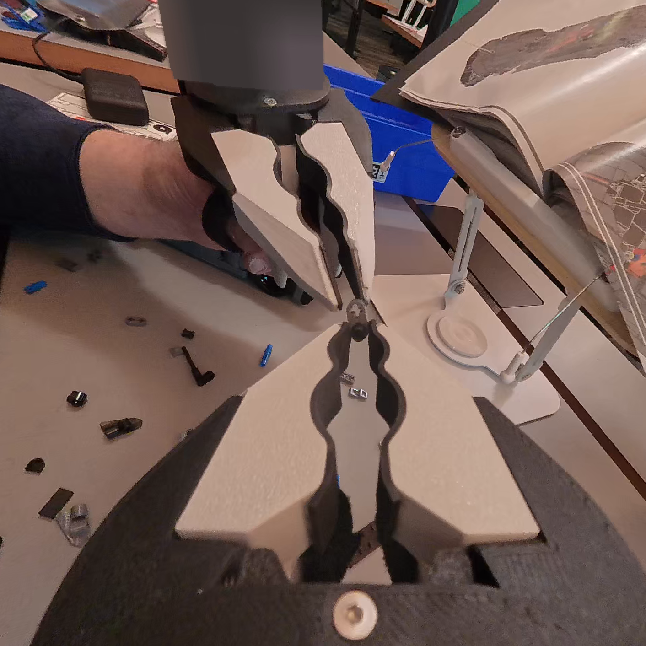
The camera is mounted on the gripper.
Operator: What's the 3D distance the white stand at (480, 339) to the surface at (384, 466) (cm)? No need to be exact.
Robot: Approximately 37cm.
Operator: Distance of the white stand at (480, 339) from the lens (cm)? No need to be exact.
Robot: 41cm or so.
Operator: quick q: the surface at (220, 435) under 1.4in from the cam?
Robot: No.
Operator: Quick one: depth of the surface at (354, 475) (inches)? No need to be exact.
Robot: I'd estimate 11in.
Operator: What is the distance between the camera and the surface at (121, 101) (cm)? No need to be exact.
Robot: The depth is 55cm.
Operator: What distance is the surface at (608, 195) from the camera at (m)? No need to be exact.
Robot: Roughly 0.21m.
